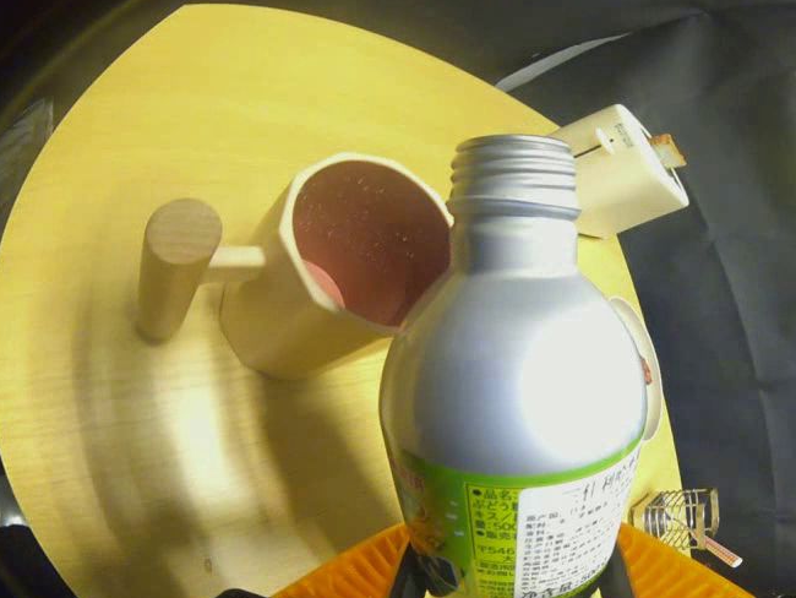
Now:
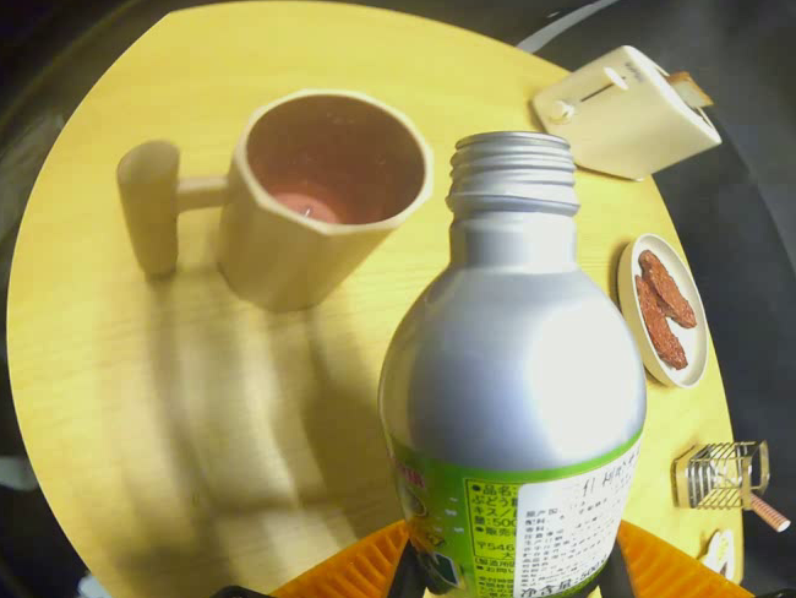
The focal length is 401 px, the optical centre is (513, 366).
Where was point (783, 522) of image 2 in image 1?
[736, 559]
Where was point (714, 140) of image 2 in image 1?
[682, 202]
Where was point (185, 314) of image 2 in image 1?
[186, 378]
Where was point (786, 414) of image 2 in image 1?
[732, 461]
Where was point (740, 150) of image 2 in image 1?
[703, 209]
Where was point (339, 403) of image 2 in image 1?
[338, 467]
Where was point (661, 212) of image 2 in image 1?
[623, 272]
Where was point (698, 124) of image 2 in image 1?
[670, 186]
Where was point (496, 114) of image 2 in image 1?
hidden
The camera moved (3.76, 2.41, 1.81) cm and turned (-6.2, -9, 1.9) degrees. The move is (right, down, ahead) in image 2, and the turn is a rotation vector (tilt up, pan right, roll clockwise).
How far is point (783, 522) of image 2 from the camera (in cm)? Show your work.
Match in image 1: (736, 559)
Lens distortion: too large to triangulate
Depth by eye ~ 30.0 cm
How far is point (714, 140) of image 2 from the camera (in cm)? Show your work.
Match in image 1: (682, 202)
Lens distortion: too large to triangulate
Depth by eye ~ 40.8 cm
